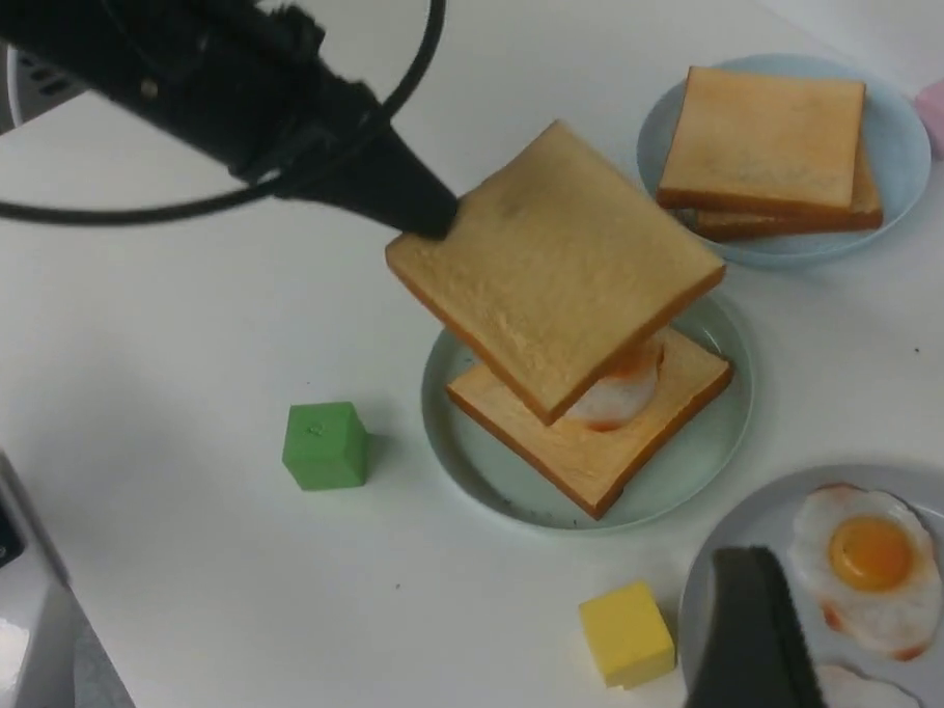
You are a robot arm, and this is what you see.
gripper aperture needed for the yellow block located at (x=632, y=647)? Measure in inches. Answer: 1.4
Distance from camera: which is greater, the green block located at (x=328, y=437) or the yellow block located at (x=632, y=647)? Answer: green block
The toast slice located at (x=567, y=268) — how wide is it in reality? Measure in inches. Answer: 4.3
Give me the width of the green block located at (x=328, y=437), please. Measure in inches. Answer: 1.8
What is the true 3D distance from the toast slice located at (x=567, y=268) to the yellow block located at (x=632, y=647)? Measure in inches. Answer: 6.9
